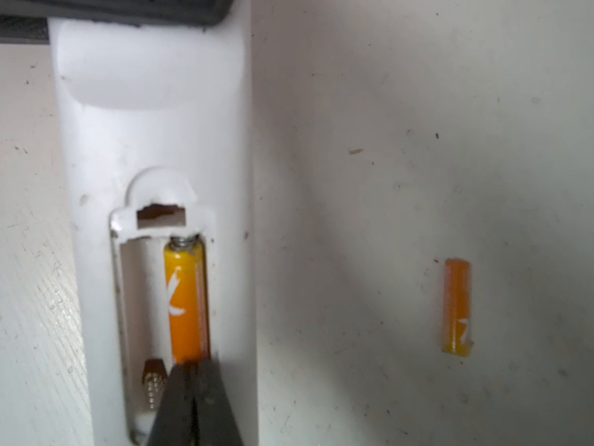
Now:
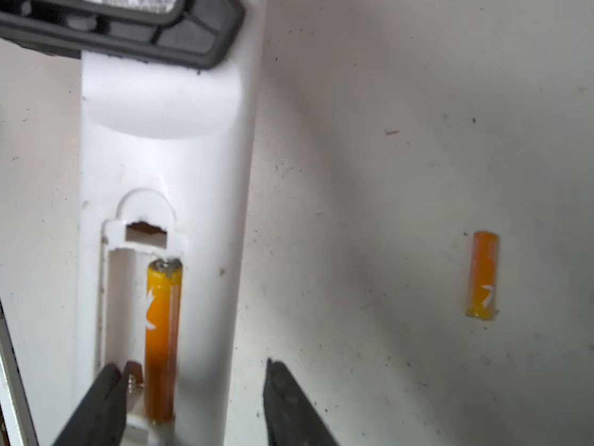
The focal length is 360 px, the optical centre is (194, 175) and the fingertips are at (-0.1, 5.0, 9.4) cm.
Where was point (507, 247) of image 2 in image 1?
[479, 274]
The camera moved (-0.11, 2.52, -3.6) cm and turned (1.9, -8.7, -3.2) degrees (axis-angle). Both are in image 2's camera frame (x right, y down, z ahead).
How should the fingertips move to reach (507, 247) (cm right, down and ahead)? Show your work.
In image 1: (479, 274)
Lens distortion: small
Corrected for the turn = (479, 274) rotated by (-1.9, 8.7, 3.2) degrees = (577, 323)
Shift in y = 323 - 247 = 76 px
Pixels from centre = 323 - 175 = 148 px
Depth = (focal length × move down - pixels from centre × move ahead) / shift = (360 × 2.52 - 148 × (-3.6)) / 76 = (907.2 - (-532.8)) / 76 = 1440 / 76 = 18.9 cm
Right of the camera ≈ 16.6 cm
Down from the camera ≈ 3.6 cm
From the fingertips = (right, down, depth) - fingertips = (16.6, 3.6, 18.9) - (-0.1, 5.0, 9.4) = (16.7, -1.4, 9.5) cm
Between the fingers? no
